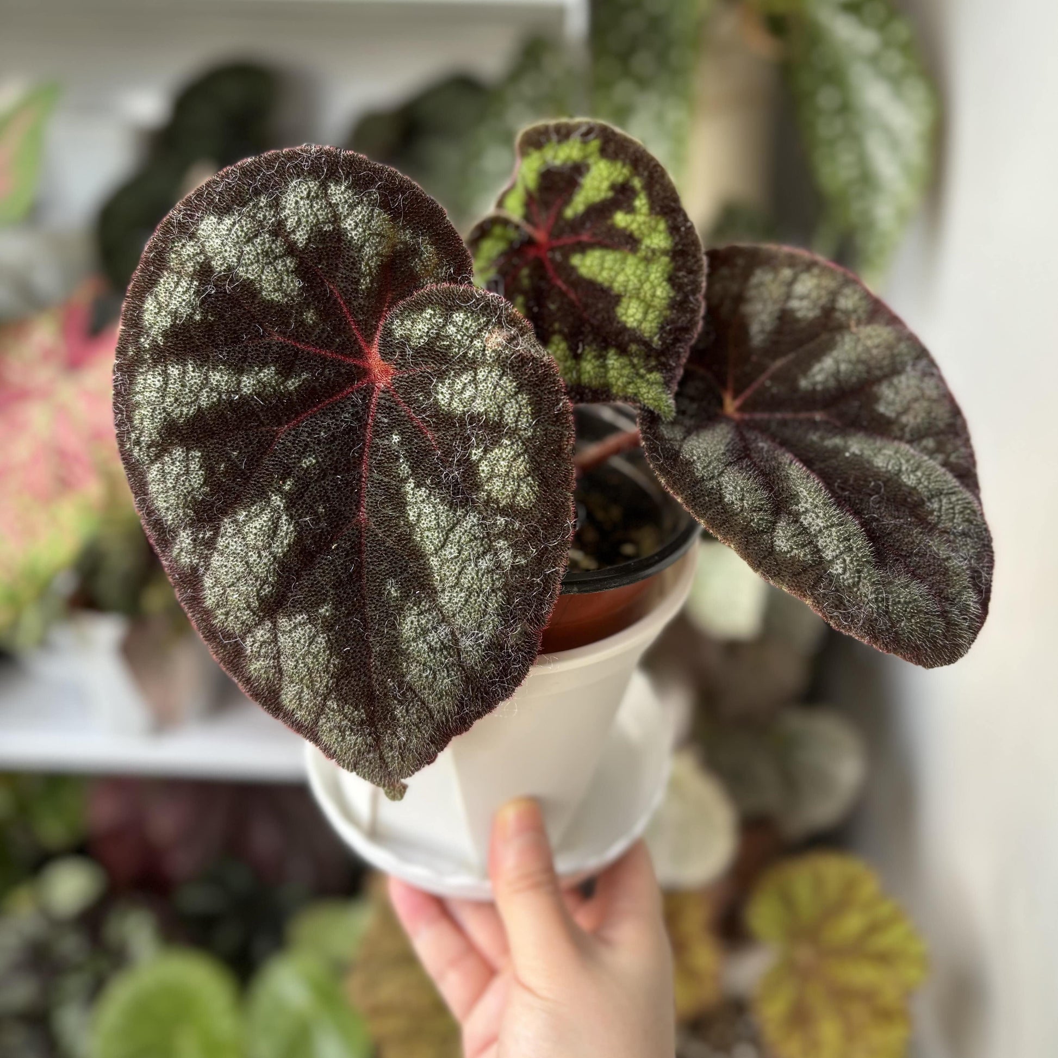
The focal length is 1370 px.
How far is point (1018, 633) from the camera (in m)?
0.54
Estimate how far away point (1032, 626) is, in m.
0.52
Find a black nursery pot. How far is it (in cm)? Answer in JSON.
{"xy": [612, 537], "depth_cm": 41.6}
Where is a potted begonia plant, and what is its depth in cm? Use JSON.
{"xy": [464, 475], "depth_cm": 32.7}
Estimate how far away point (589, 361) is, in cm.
36.3
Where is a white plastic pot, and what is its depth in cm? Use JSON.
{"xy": [515, 761], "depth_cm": 40.9}
